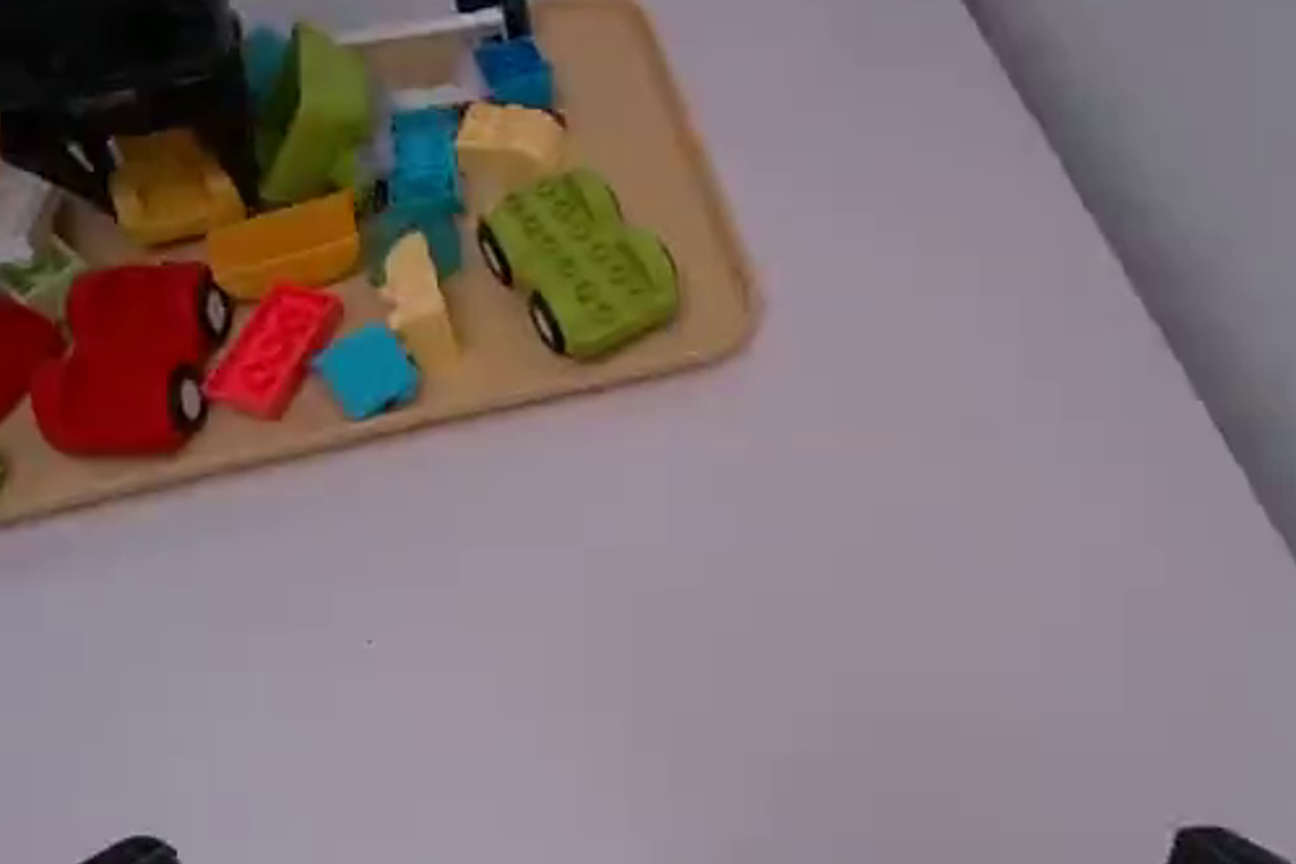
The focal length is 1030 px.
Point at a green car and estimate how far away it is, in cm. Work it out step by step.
Pixel: (599, 277)
Edge pixels: (530, 302), (630, 227)
Apparent size = sqrt((630 - 530)^2 + (302 - 227)^2) = 125 px
True size: about 5.6 cm
Depth = focal length * true size / apparent size = 1030 * 5.6 / 125 = 46.1 cm
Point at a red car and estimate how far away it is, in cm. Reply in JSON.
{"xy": [126, 394], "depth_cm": 40.8}
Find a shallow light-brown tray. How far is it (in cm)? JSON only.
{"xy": [628, 121], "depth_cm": 51.5}
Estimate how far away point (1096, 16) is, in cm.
47.7
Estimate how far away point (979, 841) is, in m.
0.336
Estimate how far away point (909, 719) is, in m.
0.358
